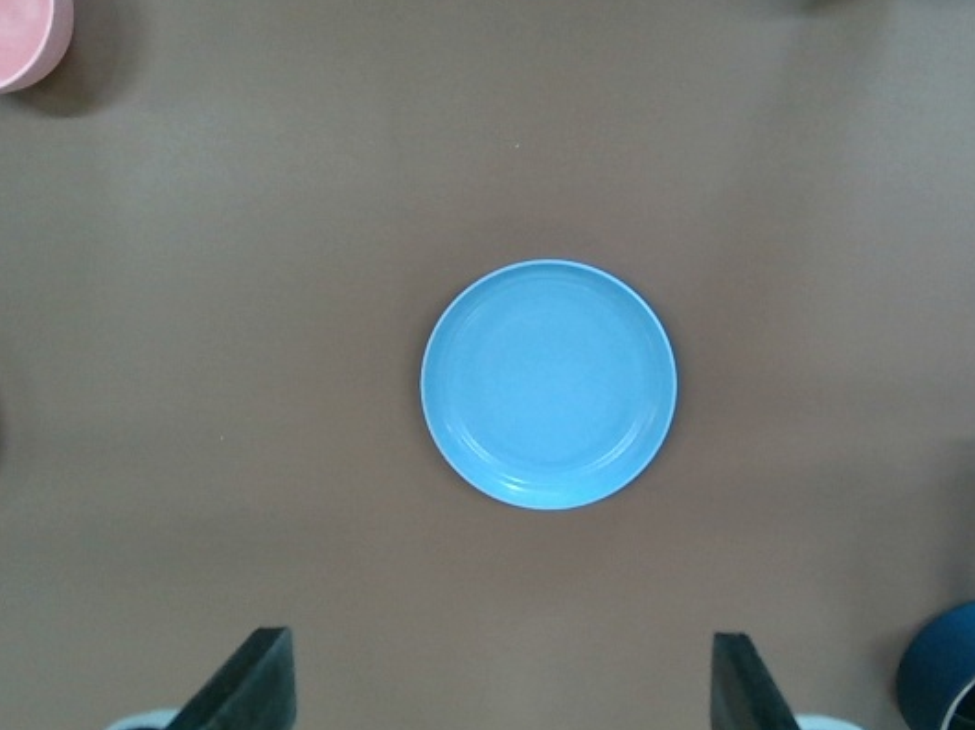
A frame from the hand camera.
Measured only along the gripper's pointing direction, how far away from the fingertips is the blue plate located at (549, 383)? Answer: 418 mm
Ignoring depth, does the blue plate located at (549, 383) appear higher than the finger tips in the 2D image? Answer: yes
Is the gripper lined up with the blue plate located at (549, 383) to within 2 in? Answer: yes
